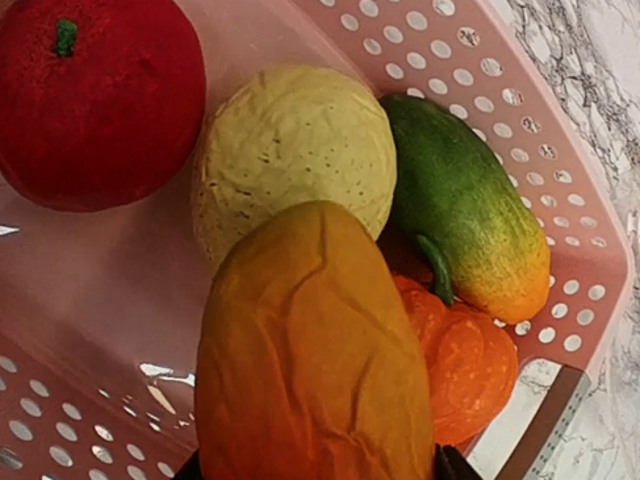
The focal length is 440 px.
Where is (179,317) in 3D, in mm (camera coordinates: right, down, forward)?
(-58, 32, 176)

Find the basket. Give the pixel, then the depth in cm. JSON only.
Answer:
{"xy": [472, 33], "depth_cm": 14.4}

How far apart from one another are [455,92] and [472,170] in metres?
0.036

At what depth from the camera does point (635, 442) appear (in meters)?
0.383

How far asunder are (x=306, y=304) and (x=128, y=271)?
0.113 m

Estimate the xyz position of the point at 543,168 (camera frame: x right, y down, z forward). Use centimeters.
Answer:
(9.7, -3.1, 17.5)

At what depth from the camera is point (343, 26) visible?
0.600 feet

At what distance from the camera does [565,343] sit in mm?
187

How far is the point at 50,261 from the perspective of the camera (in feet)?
0.501

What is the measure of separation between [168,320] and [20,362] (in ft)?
0.211

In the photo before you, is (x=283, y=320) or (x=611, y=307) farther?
(x=611, y=307)

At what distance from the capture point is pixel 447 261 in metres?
0.173

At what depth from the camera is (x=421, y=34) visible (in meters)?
0.160

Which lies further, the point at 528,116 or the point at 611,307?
the point at 611,307

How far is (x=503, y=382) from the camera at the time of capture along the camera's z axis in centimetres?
16.2

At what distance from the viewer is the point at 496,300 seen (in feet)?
0.593

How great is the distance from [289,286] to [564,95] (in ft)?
0.944

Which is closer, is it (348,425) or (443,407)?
(348,425)
